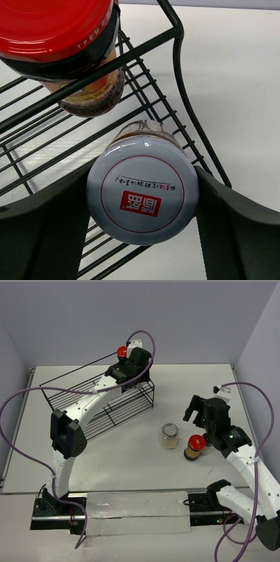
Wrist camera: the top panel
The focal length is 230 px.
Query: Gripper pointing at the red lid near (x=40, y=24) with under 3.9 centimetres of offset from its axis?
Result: Nope
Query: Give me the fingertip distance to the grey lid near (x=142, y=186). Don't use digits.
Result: Four centimetres
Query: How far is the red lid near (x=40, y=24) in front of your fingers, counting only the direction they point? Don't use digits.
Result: One centimetre
